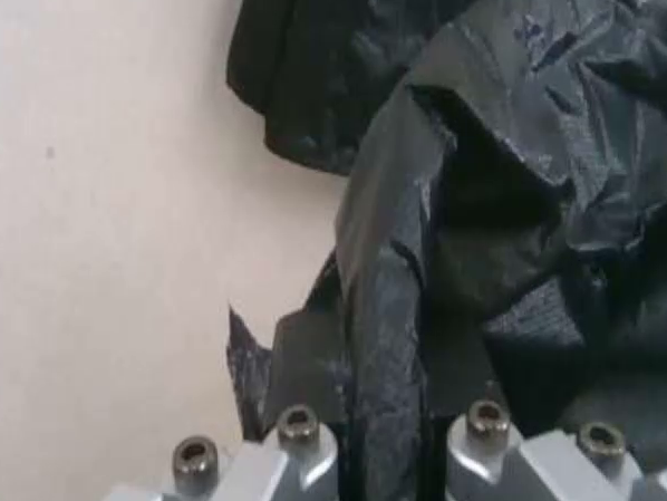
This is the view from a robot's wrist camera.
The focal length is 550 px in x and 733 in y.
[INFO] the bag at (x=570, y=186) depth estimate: 13 cm
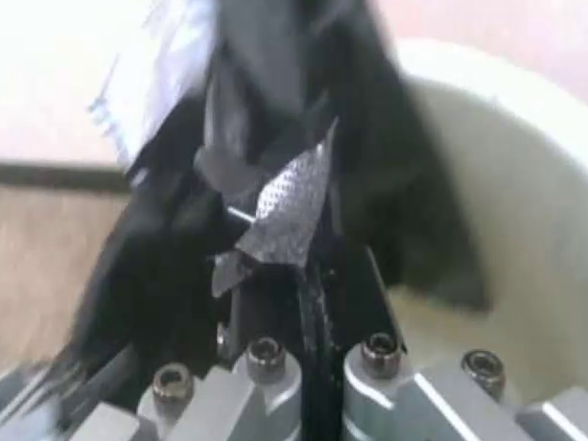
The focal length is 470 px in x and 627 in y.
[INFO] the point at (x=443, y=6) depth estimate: 48 cm
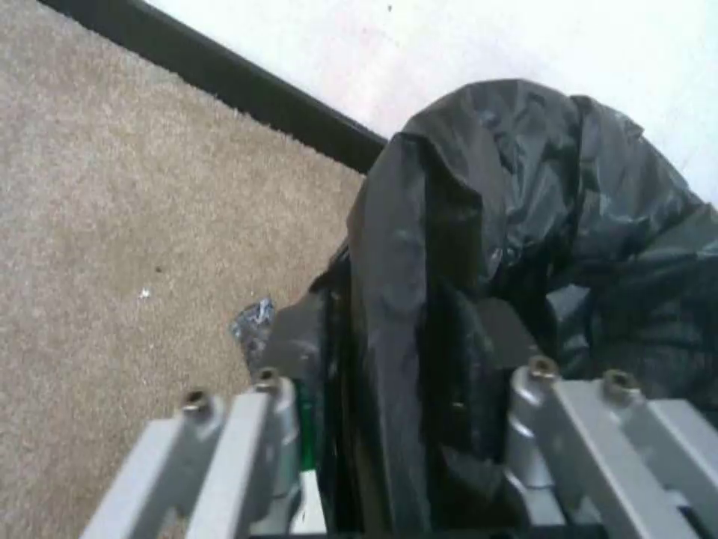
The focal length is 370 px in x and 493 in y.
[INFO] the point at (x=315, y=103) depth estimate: 46 cm
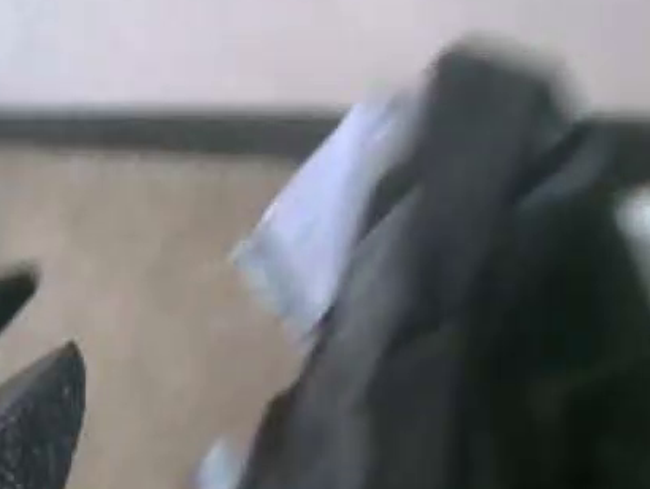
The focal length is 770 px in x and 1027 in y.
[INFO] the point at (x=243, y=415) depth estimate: 71 cm
